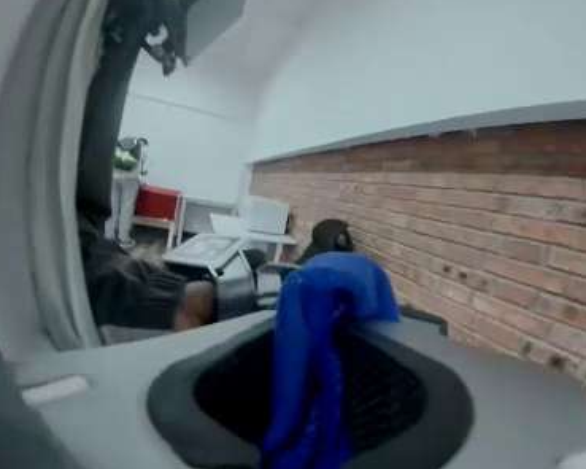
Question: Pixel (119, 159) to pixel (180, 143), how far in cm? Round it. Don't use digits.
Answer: One hundred eleven centimetres.

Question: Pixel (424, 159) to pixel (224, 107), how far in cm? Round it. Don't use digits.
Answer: Three hundred fifty-one centimetres.

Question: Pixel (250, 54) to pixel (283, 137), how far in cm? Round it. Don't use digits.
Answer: Two hundred twenty-one centimetres.

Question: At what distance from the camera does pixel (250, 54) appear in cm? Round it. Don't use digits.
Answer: Three hundred seven centimetres.

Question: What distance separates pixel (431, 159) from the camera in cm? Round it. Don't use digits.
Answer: Seventy-nine centimetres.

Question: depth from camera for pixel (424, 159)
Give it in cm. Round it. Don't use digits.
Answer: Eighty-two centimetres.

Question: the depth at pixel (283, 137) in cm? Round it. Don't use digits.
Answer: Two hundred four centimetres.

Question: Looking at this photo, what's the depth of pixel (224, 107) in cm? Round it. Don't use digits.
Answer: Three hundred forty-three centimetres.

